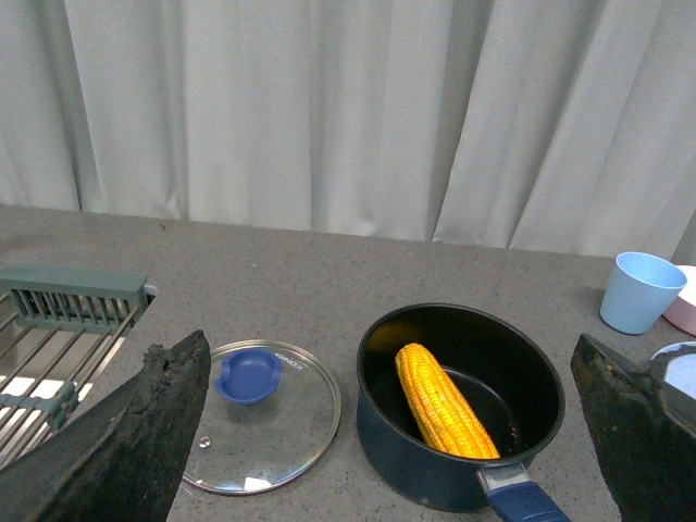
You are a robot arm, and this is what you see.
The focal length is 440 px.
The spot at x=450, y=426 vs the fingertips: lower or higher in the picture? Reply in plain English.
The spot at x=450, y=426 is lower in the picture.

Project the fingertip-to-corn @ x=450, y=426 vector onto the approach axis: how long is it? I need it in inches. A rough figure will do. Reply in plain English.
6 in.

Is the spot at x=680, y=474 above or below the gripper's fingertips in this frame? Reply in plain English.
The spot at x=680, y=474 appears below the gripper's fingertips in the frame.

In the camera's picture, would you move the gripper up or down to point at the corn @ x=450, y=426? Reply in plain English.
Down, in the image.

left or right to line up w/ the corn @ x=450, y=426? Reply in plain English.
Right for the corn @ x=450, y=426.

